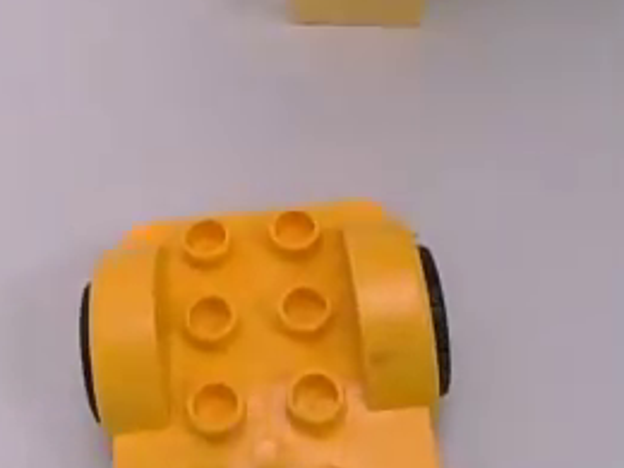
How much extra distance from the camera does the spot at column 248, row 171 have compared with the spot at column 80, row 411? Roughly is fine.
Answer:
30 millimeters
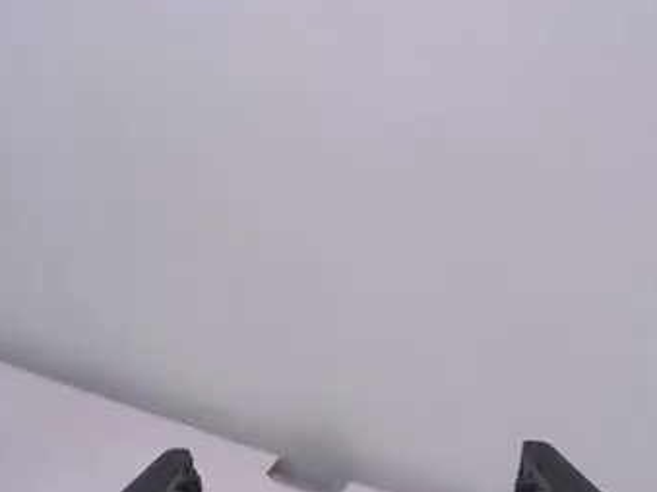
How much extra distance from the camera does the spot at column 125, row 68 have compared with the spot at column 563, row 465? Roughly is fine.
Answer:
570 millimeters
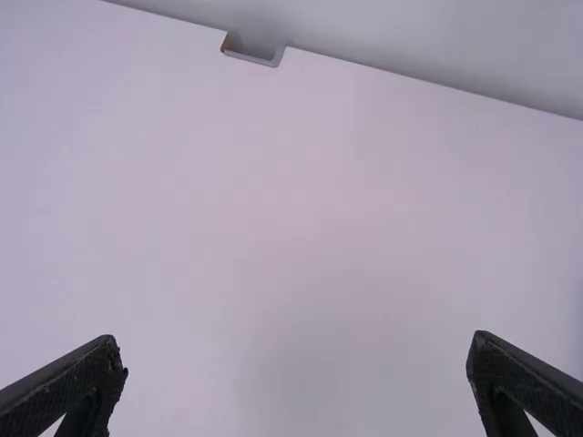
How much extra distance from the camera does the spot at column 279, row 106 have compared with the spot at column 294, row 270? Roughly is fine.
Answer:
51 millimeters
